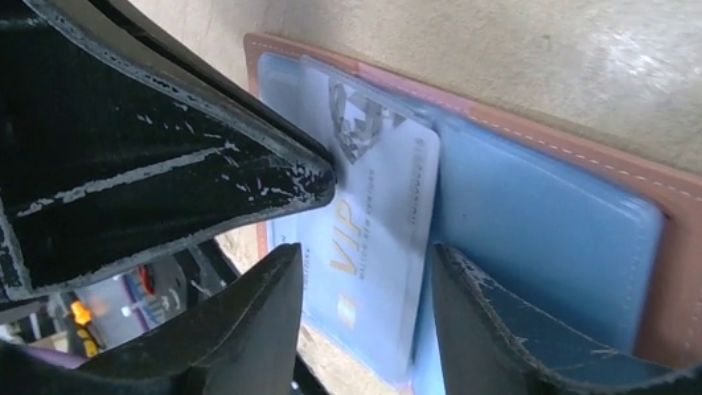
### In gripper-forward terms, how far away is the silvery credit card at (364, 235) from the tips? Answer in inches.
Estimated 0.7 in.

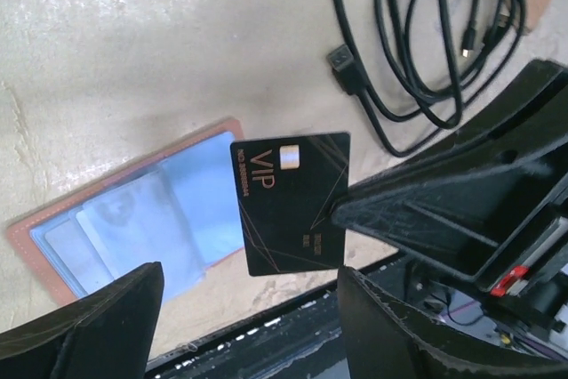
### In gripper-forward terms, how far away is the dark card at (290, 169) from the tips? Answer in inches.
Estimated 2.0 in.

